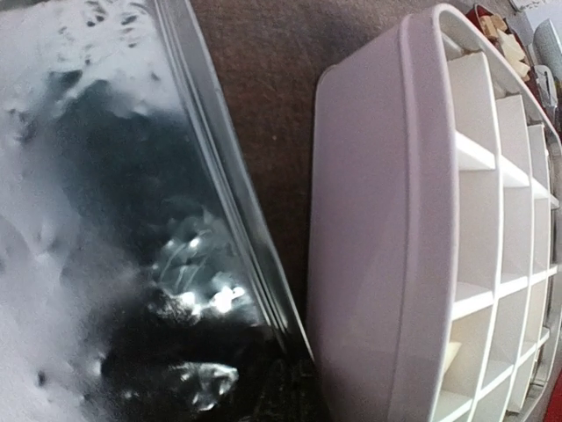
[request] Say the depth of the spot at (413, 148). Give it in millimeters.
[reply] Around 64 mm.
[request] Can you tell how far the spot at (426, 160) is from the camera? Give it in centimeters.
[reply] The spot at (426, 160) sits about 6.1 cm away.
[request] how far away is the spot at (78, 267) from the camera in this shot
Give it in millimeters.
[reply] Approximately 67 mm.
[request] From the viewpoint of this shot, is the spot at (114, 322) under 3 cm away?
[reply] nope
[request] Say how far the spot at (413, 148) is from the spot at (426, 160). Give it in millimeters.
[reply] I'd say 5 mm.
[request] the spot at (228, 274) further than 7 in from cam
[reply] nope
